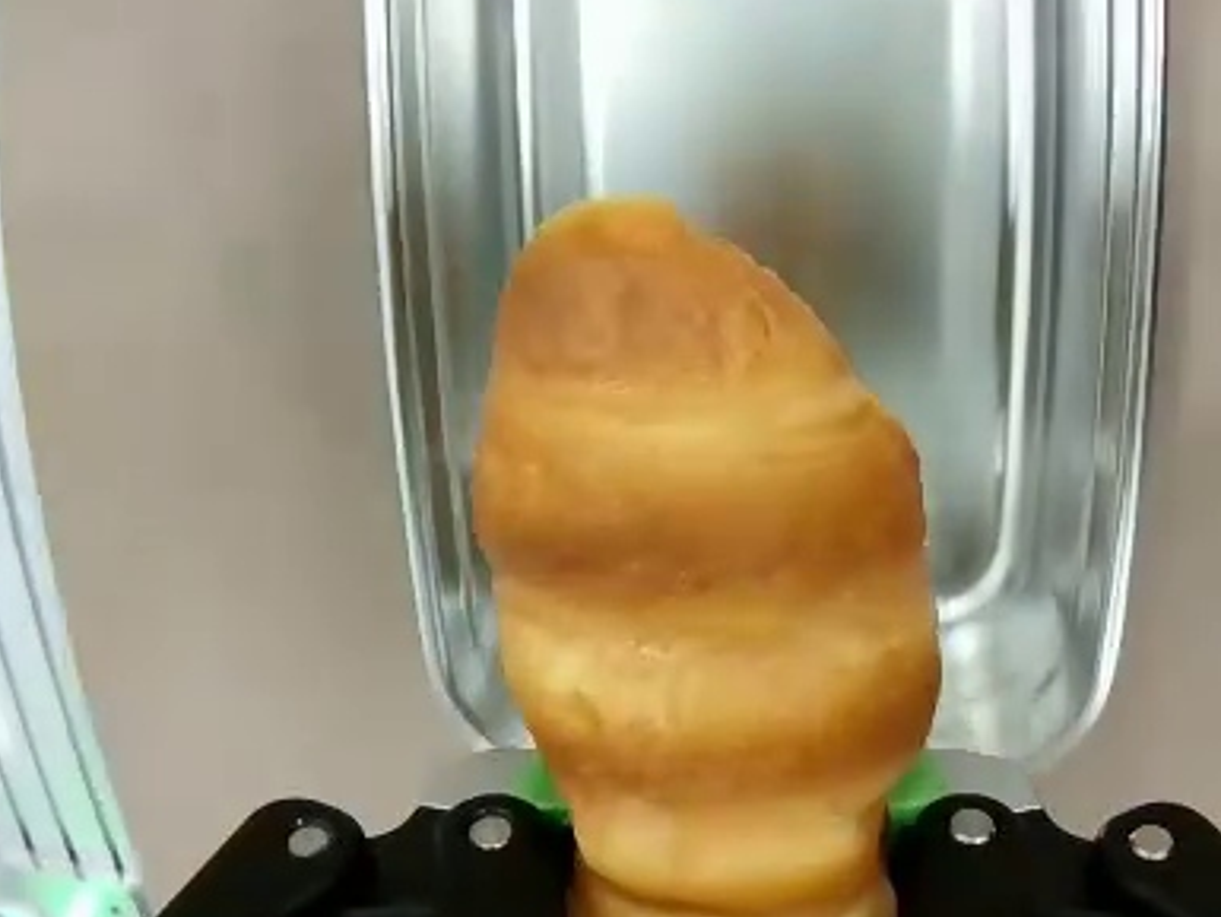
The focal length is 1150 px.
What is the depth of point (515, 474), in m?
0.10
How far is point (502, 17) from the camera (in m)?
0.22
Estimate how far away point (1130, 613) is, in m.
0.25
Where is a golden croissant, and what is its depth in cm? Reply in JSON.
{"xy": [696, 487], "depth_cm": 9.7}
